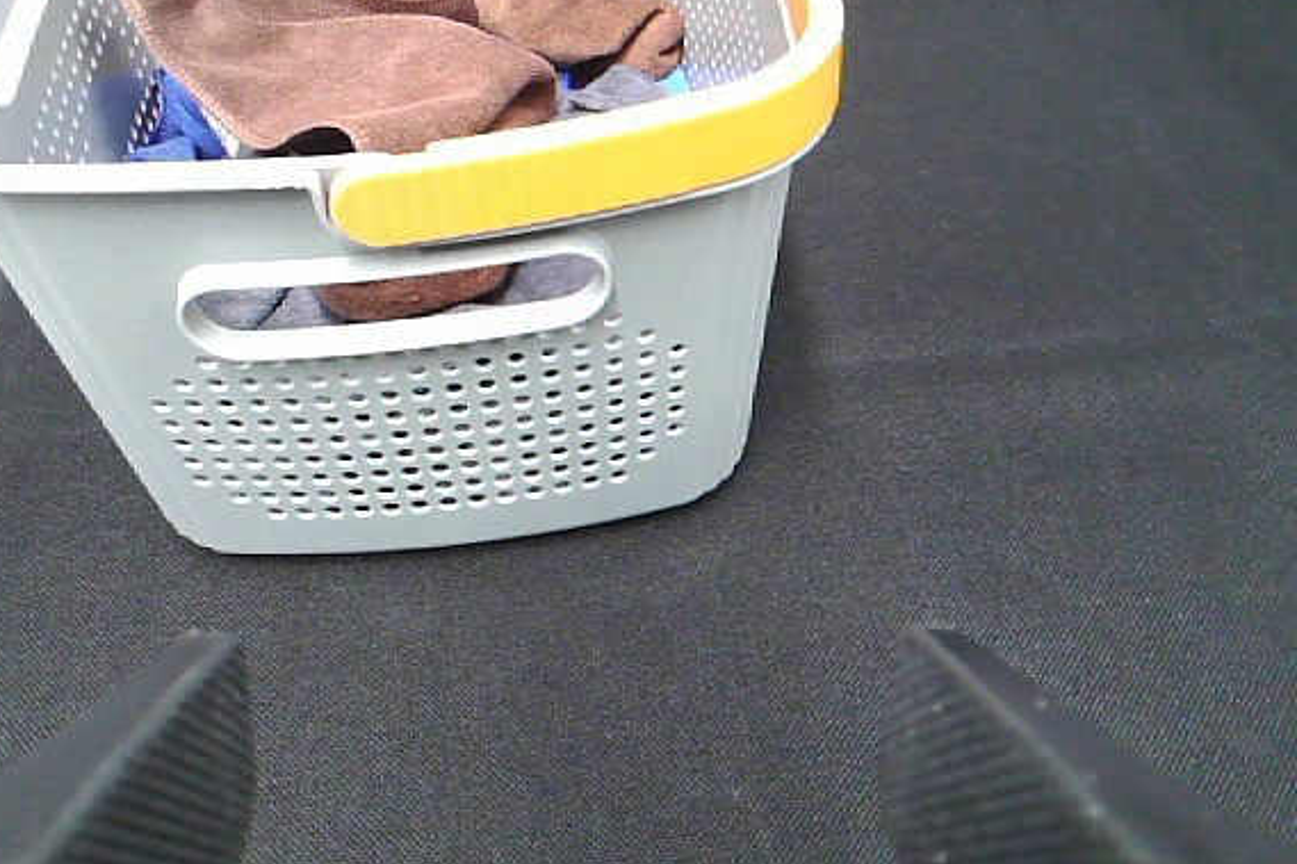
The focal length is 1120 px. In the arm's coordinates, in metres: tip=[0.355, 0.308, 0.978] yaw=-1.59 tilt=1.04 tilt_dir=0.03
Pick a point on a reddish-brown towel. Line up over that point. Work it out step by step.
Reddish-brown towel: at (352, 44)
Spot straight below the gripper: below the image
Offset right in the image ≈ -0.092 m
Offset up in the image ≈ 0.342 m
Image right, in the arm's axes = (cos(yaw), sin(yaw)) = (cos(-1.59), sin(-1.59)) = (-0.019, -1.000)
Image up, in the arm's axes = (-sin(yaw), cos(yaw)) = (1.000, -0.019)
Move = offset right × image right + offset up × image up = -0.092 × (-0.019, -1.000) + 0.342 × (1.000, -0.019) = (0.344, 0.086) m
New position = tip + move = (0.355, 0.308) + (0.344, 0.086) = (0.699, 0.394) m
Distance to move = √(0.344² + 0.086²) = 0.355 m
Lined up already (within 0.02 m)? 0.355 ≥ 0.02, so no
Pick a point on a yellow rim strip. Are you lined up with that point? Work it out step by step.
Yellow rim strip: at (591, 156)
Spot straight below the gripper: below the image
Offset right in the image ≈ 0.004 m
Offset up in the image ≈ 0.174 m
Image right, in the arm's axes = (cos(yaw), sin(yaw)) = (cos(-1.59), sin(-1.59)) = (-0.019, -1.000)
Image up, in the arm's axes = (-sin(yaw), cos(yaw)) = (1.000, -0.019)
Move = offset right × image right + offset up × image up = 0.004 × (-0.019, -1.000) + 0.174 × (1.000, -0.019) = (0.174, -0.007) m
New position = tip + move = (0.355, 0.308) + (0.174, -0.007) = (0.529, 0.301) m
Distance to move = √(0.174² + (-0.007)²) = 0.174 m
Lined up (within 0.02 m)? 0.174 ≥ 0.02, so no
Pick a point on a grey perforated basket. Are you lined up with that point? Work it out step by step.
Grey perforated basket: at (479, 409)
Spot straight below the gripper: below the image
Offset right in the image ≈ -0.036 m
Offset up in the image ≈ 0.175 m
Image right, in the arm's axes = (cos(yaw), sin(yaw)) = (cos(-1.59), sin(-1.59)) = (-0.019, -1.000)
Image up, in the arm's axes = (-sin(yaw), cos(yaw)) = (1.000, -0.019)
Move = offset right × image right + offset up × image up = -0.036 × (-0.019, -1.000) + 0.175 × (1.000, -0.019) = (0.176, 0.033) m
New position = tip + move = (0.355, 0.308) + (0.176, 0.033) = (0.531, 0.341) m
Distance to move = √(0.176² + 0.033²) = 0.179 m
Lined up (within 0.02 m)? 0.179 ≥ 0.02, so no
